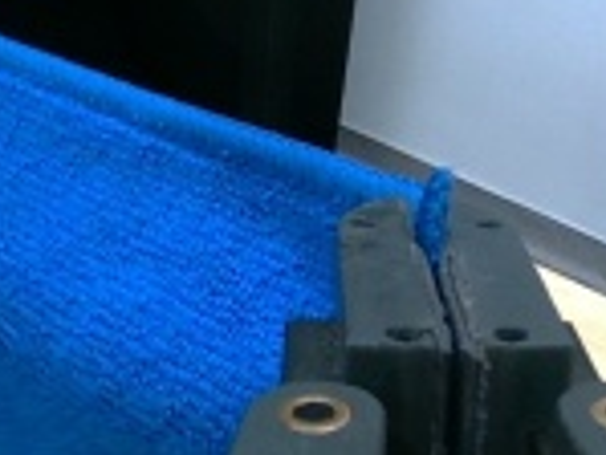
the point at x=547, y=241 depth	6 ft.
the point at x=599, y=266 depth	6 ft.
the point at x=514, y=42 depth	6 ft.
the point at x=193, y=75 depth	6 ft.
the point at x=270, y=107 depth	6 ft.
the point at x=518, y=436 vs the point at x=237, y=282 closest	The point at x=518, y=436.
